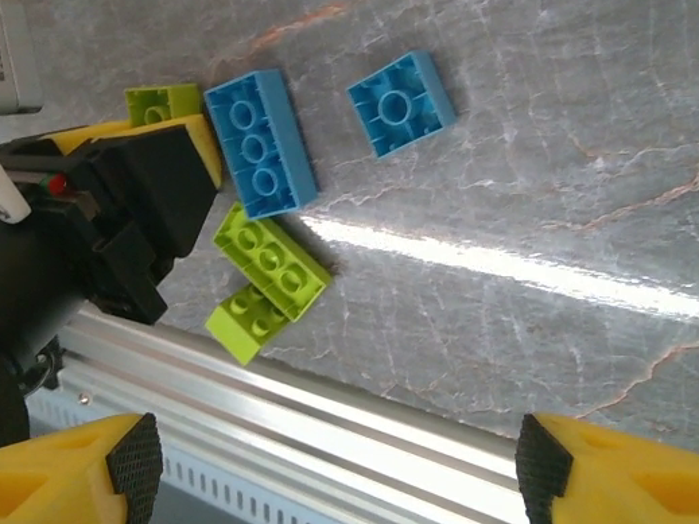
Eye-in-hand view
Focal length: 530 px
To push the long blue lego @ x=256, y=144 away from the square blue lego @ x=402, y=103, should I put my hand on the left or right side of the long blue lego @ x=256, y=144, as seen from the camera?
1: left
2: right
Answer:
2
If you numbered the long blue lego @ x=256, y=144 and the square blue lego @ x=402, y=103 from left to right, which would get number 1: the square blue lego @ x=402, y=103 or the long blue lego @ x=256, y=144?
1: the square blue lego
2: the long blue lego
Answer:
2
